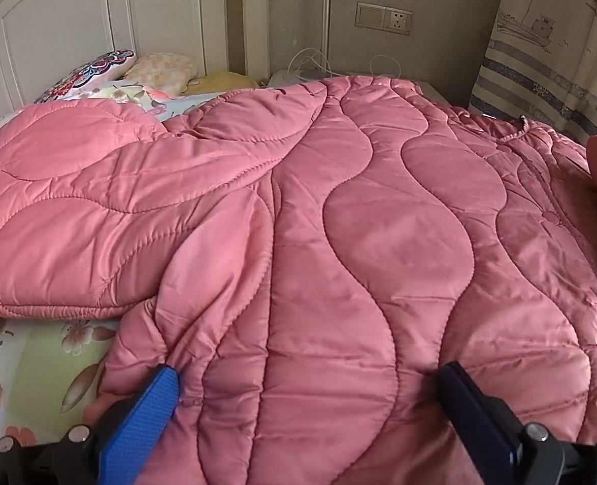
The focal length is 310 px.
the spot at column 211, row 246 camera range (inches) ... 4.7
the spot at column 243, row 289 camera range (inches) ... 4.5
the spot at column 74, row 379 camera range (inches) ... 4.4
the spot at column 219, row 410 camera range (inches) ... 3.4
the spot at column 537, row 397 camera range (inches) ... 3.3
